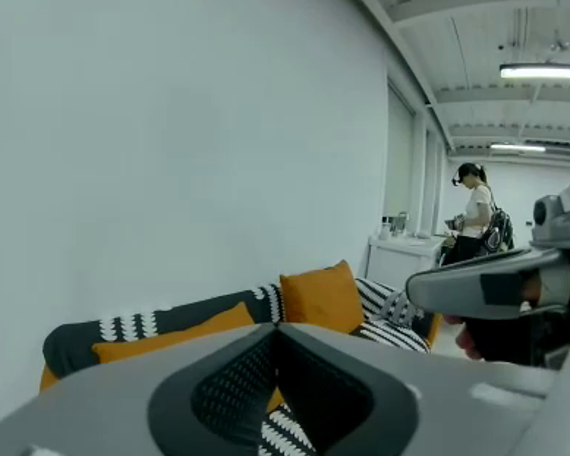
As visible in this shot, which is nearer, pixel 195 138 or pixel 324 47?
pixel 195 138

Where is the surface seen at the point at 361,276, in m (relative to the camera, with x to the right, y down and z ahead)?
(0.631, 0.404, 1.764)

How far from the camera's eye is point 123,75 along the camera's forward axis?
52.4cm

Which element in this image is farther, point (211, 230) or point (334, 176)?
point (334, 176)

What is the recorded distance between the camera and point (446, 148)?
4.680 meters

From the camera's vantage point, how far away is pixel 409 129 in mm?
2901

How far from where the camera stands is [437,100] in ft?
8.793

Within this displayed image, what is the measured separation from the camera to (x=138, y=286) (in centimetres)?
65.1

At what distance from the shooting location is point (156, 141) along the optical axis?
2.099 feet

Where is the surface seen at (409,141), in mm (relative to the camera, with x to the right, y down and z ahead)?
(1859, -1281, 2915)

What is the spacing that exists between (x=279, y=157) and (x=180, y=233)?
22.13 inches

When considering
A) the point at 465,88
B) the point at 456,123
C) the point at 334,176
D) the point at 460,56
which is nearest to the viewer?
the point at 334,176

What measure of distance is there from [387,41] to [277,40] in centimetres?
176.1

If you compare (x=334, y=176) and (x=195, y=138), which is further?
(x=334, y=176)

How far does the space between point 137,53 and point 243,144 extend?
0.524 metres

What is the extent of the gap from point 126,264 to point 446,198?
6.173 meters

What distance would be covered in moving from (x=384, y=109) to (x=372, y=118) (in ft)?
1.053

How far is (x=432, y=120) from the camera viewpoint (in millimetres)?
3328

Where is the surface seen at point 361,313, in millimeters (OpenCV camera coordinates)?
(427, 479, 1168)

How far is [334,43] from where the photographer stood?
1.211m

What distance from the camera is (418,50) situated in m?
1.887

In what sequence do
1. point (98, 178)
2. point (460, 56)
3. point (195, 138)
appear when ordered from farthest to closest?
1. point (460, 56)
2. point (195, 138)
3. point (98, 178)

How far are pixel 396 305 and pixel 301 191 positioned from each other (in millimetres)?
882
